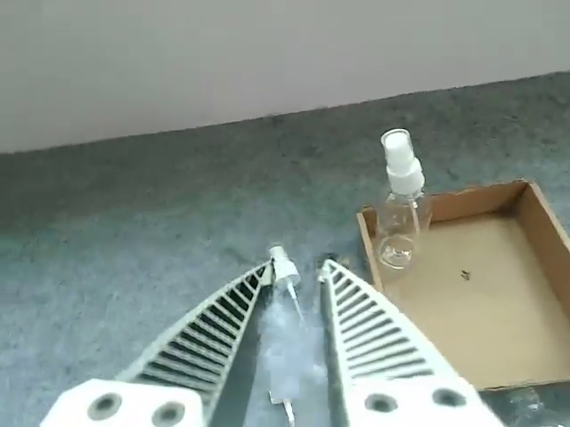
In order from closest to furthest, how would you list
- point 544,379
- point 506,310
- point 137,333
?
point 544,379 → point 506,310 → point 137,333

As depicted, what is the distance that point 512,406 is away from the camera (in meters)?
0.29

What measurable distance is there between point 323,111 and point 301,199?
12.9 cm

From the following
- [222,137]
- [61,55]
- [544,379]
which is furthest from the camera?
[222,137]

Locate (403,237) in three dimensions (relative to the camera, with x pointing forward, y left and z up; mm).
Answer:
(325, -96, -20)

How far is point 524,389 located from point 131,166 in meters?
0.44

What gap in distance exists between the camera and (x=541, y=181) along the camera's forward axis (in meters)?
0.39

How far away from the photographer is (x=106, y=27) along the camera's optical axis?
0.39 metres

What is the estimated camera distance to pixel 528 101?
0.45m

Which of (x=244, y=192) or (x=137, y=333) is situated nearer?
(x=137, y=333)

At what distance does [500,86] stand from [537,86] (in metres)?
0.04

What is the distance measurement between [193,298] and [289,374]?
11.5 centimetres

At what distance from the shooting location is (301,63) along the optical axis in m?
0.44

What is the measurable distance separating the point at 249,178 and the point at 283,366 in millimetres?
204

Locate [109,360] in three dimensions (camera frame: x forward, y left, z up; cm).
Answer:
(36.0, 15.5, -13.2)

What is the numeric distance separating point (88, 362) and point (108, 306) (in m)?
0.05

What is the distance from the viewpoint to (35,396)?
0.35m

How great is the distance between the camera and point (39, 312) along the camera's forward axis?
1.296 feet

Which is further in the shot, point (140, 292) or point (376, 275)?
point (140, 292)

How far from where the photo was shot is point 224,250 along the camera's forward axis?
40.2 centimetres

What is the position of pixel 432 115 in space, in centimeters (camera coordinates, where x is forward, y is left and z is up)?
(45.6, -16.7, 11.0)

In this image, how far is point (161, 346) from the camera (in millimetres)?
93

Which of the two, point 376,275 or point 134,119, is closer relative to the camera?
point 376,275
